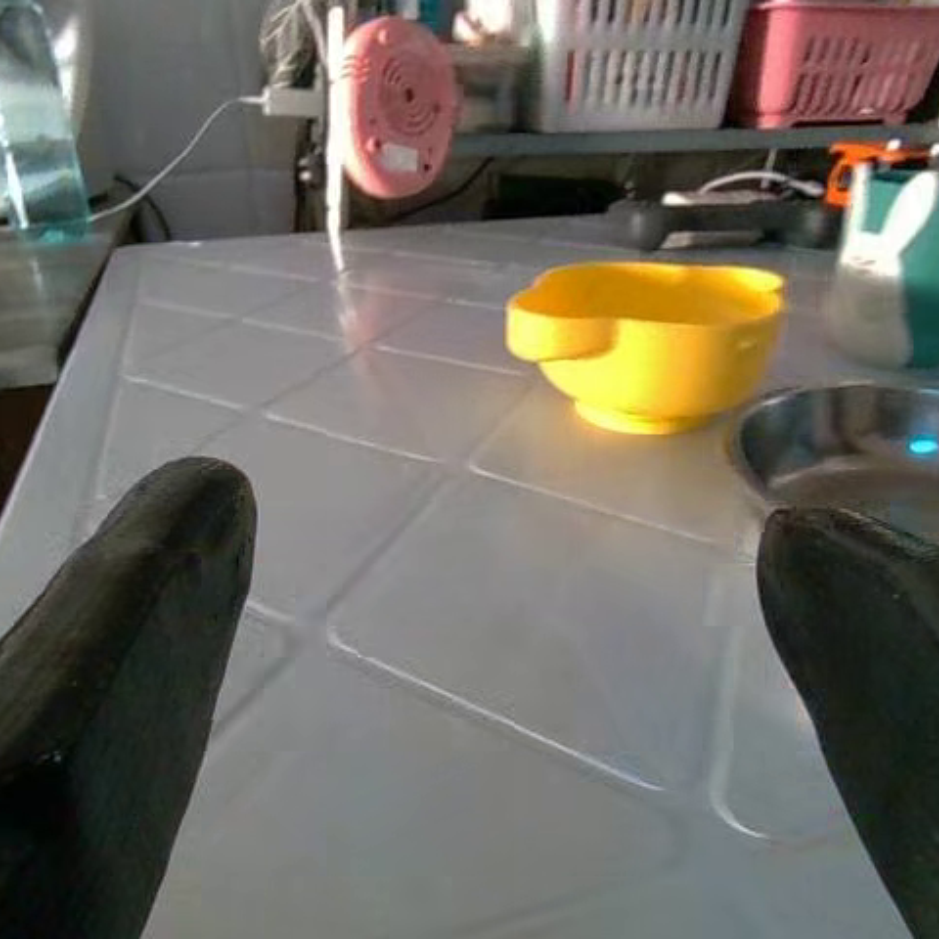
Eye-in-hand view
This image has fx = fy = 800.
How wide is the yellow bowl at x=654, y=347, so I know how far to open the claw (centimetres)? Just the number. 10.5
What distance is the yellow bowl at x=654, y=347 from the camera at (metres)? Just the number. 0.303
